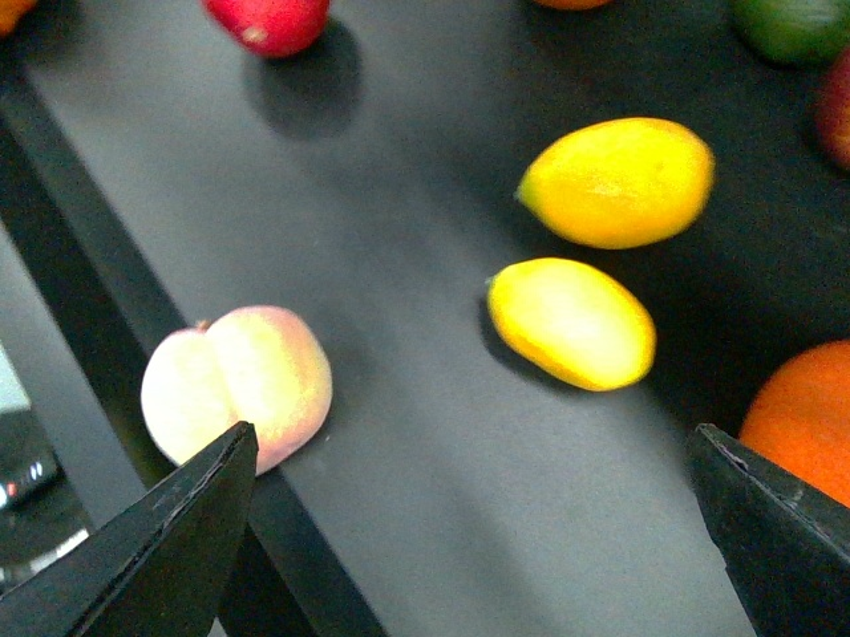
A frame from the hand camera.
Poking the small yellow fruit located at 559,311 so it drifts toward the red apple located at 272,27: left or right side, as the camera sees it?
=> Right
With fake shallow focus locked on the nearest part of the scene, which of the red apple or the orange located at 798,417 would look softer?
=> The red apple
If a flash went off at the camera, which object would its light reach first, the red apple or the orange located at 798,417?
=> The orange
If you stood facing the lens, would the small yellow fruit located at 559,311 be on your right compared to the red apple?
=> No
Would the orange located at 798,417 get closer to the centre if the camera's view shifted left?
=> No
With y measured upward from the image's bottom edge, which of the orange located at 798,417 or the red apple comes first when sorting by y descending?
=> The red apple
